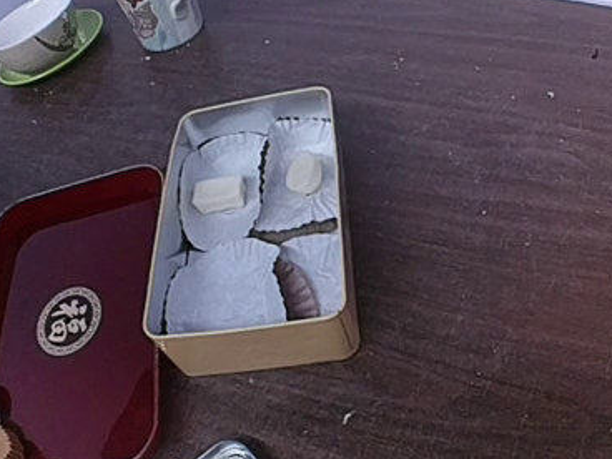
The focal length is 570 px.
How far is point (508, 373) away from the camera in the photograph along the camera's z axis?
0.290 m

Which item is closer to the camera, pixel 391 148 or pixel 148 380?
pixel 148 380

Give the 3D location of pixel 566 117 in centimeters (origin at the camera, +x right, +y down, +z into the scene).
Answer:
(20.0, -8.6, 39.7)

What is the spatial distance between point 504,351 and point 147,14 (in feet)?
1.542

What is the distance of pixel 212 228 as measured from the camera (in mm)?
388

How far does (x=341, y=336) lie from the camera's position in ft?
0.985

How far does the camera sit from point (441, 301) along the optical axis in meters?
0.327

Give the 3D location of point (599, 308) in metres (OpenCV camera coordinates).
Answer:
(0.171, 0.048, 0.298)

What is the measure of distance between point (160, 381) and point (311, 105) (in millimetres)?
221

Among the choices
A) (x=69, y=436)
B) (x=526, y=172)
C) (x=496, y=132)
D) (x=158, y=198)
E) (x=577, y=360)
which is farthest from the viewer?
(x=158, y=198)

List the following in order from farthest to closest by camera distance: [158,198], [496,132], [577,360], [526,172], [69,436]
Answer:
[158,198] → [496,132] → [526,172] → [69,436] → [577,360]

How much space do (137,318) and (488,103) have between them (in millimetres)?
308

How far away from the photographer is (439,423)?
28.2cm

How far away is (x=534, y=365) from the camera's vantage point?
28.9 cm

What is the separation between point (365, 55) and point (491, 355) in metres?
0.307

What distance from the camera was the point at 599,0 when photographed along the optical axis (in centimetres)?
50.4

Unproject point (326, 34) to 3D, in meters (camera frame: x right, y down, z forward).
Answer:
(0.019, -0.192, 0.534)

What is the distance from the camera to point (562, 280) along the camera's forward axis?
315 millimetres

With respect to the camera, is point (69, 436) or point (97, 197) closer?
point (69, 436)

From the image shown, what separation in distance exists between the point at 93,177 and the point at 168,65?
6.16 inches

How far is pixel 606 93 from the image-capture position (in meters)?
0.403

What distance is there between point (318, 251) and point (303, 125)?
0.107 m
